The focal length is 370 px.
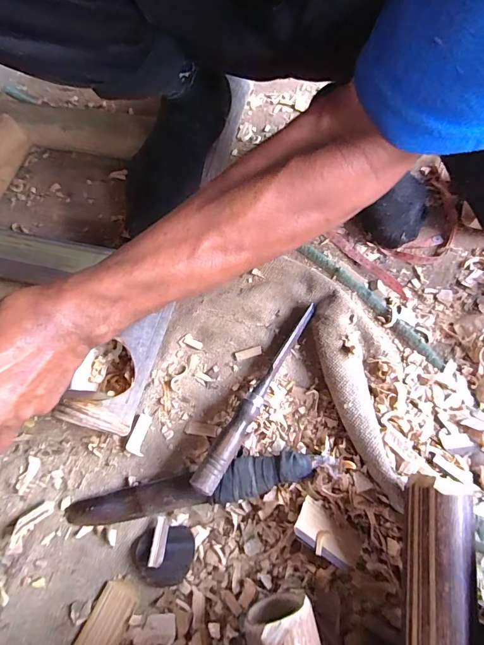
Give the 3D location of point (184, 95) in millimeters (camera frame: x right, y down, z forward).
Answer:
(-62, -244, 392)

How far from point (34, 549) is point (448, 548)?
38.2cm

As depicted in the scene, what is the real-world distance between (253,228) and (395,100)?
0.106 m

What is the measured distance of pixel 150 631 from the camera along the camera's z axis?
13.29 inches

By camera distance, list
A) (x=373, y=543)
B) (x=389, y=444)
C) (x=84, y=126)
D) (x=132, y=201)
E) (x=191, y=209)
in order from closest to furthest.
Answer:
(x=191, y=209) → (x=373, y=543) → (x=389, y=444) → (x=132, y=201) → (x=84, y=126)

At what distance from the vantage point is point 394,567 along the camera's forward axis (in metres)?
0.320

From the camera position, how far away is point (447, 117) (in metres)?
0.190

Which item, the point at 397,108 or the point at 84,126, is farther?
the point at 84,126

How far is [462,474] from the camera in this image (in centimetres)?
36.3

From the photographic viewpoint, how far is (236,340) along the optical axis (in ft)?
1.462

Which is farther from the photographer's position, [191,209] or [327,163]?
[191,209]

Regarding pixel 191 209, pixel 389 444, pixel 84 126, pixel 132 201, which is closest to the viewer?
pixel 191 209

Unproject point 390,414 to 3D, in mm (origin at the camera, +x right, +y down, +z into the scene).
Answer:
(157, 98, 388)

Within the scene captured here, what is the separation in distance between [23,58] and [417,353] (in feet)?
1.471

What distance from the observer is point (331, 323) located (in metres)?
0.426

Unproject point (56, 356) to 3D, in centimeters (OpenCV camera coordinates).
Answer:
(-13.2, 2.4, 26.0)

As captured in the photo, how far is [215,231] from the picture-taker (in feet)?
0.818

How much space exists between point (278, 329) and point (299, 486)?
17.8 centimetres

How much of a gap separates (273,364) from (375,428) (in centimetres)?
12.3

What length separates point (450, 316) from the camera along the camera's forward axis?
44.8 cm

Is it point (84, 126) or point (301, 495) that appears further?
point (84, 126)

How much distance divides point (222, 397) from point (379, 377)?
0.588 ft

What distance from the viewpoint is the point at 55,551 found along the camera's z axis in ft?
1.214
